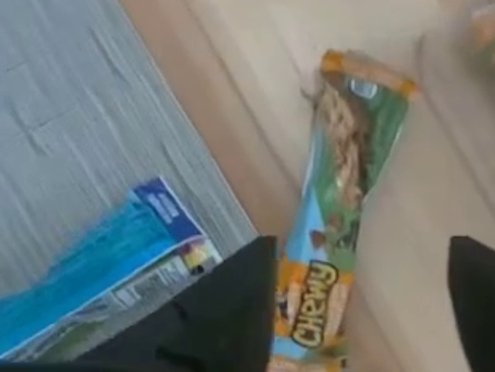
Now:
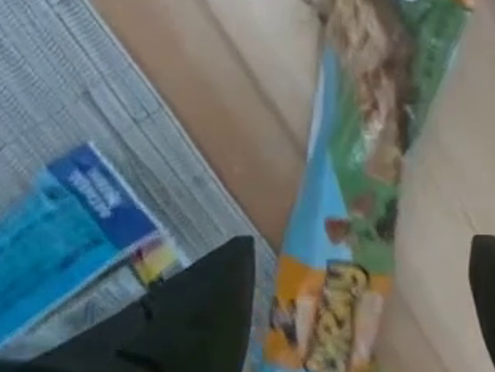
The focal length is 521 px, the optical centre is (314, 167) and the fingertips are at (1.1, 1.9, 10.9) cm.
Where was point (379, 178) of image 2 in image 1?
[346, 206]
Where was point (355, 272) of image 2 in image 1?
[329, 269]
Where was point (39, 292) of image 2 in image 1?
[122, 267]
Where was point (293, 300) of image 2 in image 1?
[286, 287]
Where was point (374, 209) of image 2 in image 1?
[343, 227]
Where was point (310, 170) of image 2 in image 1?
[302, 200]
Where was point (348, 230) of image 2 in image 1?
[325, 240]
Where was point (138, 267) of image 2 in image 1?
[186, 257]
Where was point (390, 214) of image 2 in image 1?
[353, 231]
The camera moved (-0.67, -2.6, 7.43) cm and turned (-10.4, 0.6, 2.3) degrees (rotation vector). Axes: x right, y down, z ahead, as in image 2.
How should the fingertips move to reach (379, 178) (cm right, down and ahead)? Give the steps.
In image 1: (346, 206)
Lens distortion: small
Without the rotation = (346, 206) rotated by (10.4, -0.6, -2.3) degrees = (340, 110)
Disparity in y = 110 − 178 = -68 px
Pixels from centre = 110 − 167 = -57 px
Depth = (focal length × move down − pixels from centre × move ahead) / disparity = (521 × (-2.6) − (-57) × 7.43) / (-68) = (-1354.6 − (-423.51)) / (-68) = -931.09 / (-68) = 13.7 cm
Right of the camera = (x − centre x) × depth / focal length = (379 − 314) × 13.7 / 521 = 1.7 cm
Down from the camera = (y − centre y) × depth / focal length = (178 − 167) × 13.7 / 521 = 0.3 cm
Offset = (right, down, depth) − fingertips = (1.7, 0.3, 13.7) − (1.1, 1.9, 10.9) = (0.6, -1.6, 2.8) cm
Would the fingertips close on that exact spot? no
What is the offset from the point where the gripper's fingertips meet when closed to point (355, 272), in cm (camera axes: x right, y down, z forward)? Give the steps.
In image 1: (329, 269)
Lens distortion: small
Without the rotation = (329, 269) rotated by (10.4, -0.6, -2.3) degrees = (325, 173)
Disparity in y = 173 − 272 = -99 px
Pixels from centre = 173 − 167 = 6 px
Depth = (focal length × move down − pixels from centre × move ahead) / disparity = (521 × (-2.6) − 6 × 7.43) / (-99) = (-1354.6 − 44.58) / (-99) = -1399.18 / (-99) = 14.1 cm
Right of the camera = (x − centre x) × depth / focal length = (355 − 314) × 14.1 / 521 = 1.1 cm
Down from the camera = (y − centre y) × depth / focal length = (272 − 167) × 14.1 / 521 = 2.8 cm
Offset = (right, down, depth) − fingertips = (1.1, 2.8, 14.1) − (1.1, 1.9, 10.9) = (0.0, 0.9, 3.2) cm
Would the fingertips close on that exact spot? no
